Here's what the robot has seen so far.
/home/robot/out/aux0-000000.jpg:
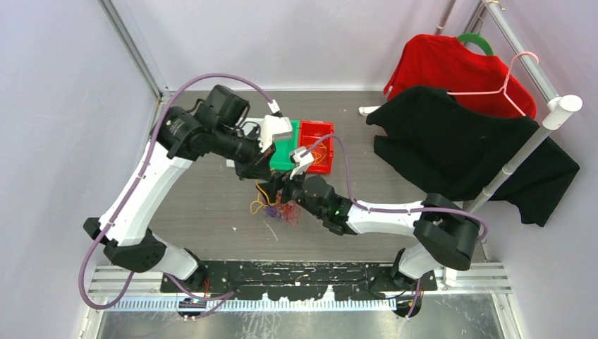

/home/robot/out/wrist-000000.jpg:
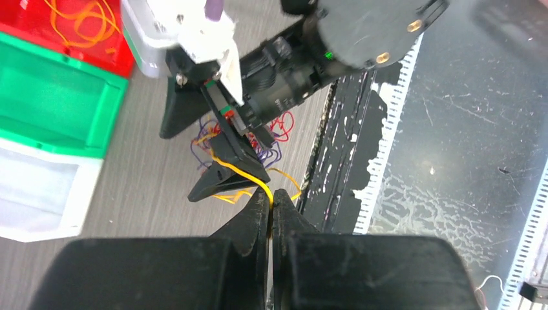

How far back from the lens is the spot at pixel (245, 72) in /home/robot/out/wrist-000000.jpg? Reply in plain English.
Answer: The spot at pixel (245, 72) in /home/robot/out/wrist-000000.jpg has a depth from the camera of 20.6 cm.
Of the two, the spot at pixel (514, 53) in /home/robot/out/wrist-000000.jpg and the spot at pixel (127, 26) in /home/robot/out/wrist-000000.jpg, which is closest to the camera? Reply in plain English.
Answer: Weighing the spot at pixel (514, 53) in /home/robot/out/wrist-000000.jpg against the spot at pixel (127, 26) in /home/robot/out/wrist-000000.jpg for camera distance, the nearer is the spot at pixel (127, 26) in /home/robot/out/wrist-000000.jpg.
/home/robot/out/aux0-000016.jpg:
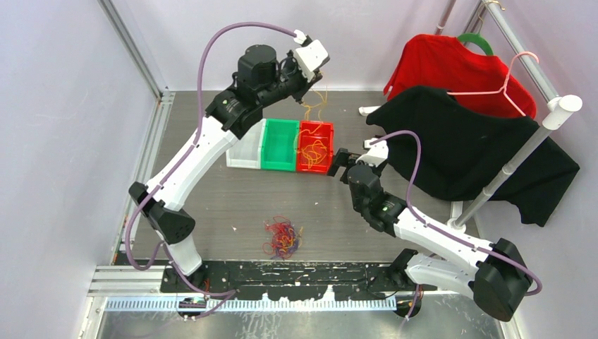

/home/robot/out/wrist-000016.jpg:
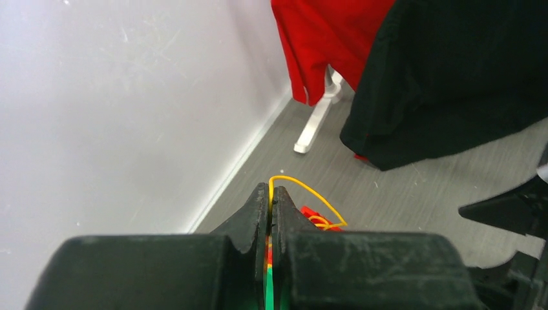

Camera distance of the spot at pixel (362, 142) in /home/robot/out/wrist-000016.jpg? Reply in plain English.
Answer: The depth of the spot at pixel (362, 142) in /home/robot/out/wrist-000016.jpg is 43.0 cm.
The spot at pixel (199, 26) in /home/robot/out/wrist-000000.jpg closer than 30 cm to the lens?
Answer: Yes
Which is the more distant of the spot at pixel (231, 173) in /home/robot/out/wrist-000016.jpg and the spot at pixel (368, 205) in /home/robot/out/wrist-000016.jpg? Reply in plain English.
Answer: In terms of distance to the camera, between the spot at pixel (231, 173) in /home/robot/out/wrist-000016.jpg and the spot at pixel (368, 205) in /home/robot/out/wrist-000016.jpg the larger belongs to the spot at pixel (231, 173) in /home/robot/out/wrist-000016.jpg.
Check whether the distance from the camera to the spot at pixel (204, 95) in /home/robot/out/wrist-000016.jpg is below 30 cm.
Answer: No
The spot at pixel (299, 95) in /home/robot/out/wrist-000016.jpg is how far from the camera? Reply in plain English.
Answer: The camera sees the spot at pixel (299, 95) in /home/robot/out/wrist-000016.jpg at a depth of 60.2 cm.
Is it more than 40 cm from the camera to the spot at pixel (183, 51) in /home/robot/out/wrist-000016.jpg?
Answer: Yes
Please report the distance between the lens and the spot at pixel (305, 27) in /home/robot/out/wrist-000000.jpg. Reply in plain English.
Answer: The spot at pixel (305, 27) in /home/robot/out/wrist-000000.jpg lies at roughly 16.2 cm from the camera.
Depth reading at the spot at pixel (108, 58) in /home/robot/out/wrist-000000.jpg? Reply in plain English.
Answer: Along the camera's viewing axis, the spot at pixel (108, 58) in /home/robot/out/wrist-000000.jpg is 40.8 cm out.
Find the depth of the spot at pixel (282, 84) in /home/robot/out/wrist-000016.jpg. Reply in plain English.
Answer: From the look of it, the spot at pixel (282, 84) in /home/robot/out/wrist-000016.jpg is 75.9 cm from the camera.
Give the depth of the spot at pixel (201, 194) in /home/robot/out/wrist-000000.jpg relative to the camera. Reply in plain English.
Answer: The spot at pixel (201, 194) in /home/robot/out/wrist-000000.jpg lies at roughly 25.8 cm from the camera.
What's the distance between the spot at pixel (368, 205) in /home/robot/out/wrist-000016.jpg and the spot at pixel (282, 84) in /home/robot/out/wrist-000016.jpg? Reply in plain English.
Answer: Measured point to point, the spot at pixel (368, 205) in /home/robot/out/wrist-000016.jpg and the spot at pixel (282, 84) in /home/robot/out/wrist-000016.jpg are 39.4 cm apart.
